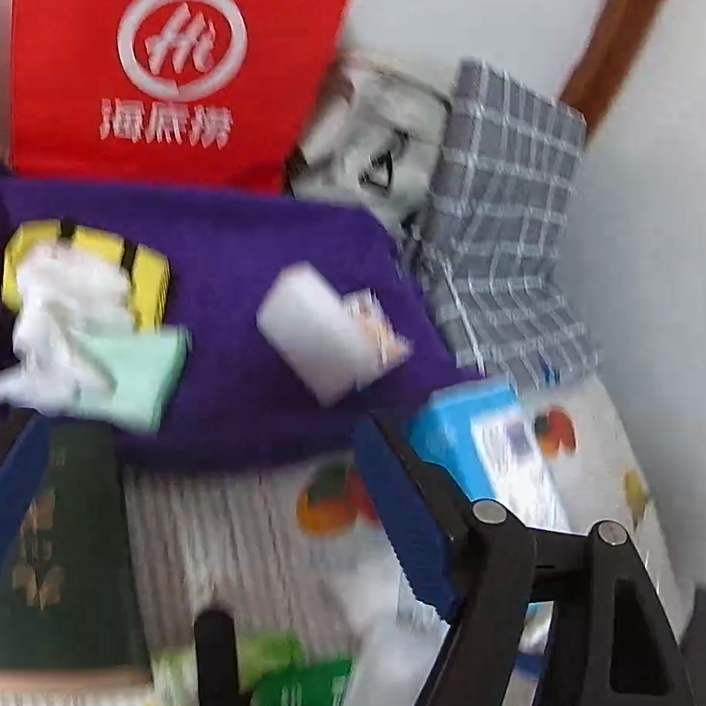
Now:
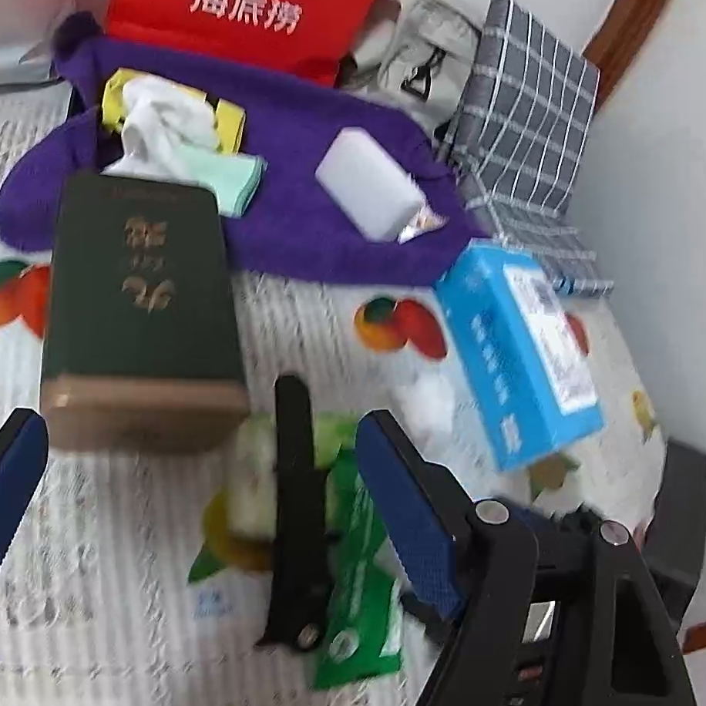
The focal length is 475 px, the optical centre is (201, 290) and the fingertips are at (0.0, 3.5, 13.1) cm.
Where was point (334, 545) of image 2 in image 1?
out of view
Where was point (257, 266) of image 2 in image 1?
[184, 468]
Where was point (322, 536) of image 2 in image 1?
out of view
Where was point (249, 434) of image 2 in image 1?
[168, 669]
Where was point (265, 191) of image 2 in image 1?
[195, 363]
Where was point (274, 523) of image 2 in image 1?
out of view
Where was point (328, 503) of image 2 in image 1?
out of view
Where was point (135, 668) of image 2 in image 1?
out of view
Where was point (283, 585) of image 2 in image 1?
out of view
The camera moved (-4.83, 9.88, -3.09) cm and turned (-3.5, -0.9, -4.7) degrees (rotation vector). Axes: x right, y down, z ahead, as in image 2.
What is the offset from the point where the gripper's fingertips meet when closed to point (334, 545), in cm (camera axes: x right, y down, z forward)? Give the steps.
In image 1: out of view, so can't triangulate
Depth ≈ 19.1 cm
Right of the camera ≈ 6.1 cm
Down from the camera ≈ 11.8 cm
Offset = (right, down, depth) - fingertips = (6.1, 11.8, 19.1) - (0.0, 3.5, 13.1) = (6.1, 8.3, 6.0) cm
Would closing now pinch that exact spot? no
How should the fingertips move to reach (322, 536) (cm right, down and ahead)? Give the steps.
In image 1: out of view, so can't triangulate
Depth ≈ 19.2 cm
Right of the camera ≈ 5.5 cm
Down from the camera ≈ 11.3 cm
Offset = (right, down, depth) - fingertips = (5.5, 11.3, 19.2) - (0.0, 3.5, 13.1) = (5.5, 7.8, 6.1) cm
Would closing now pinch that exact spot? no
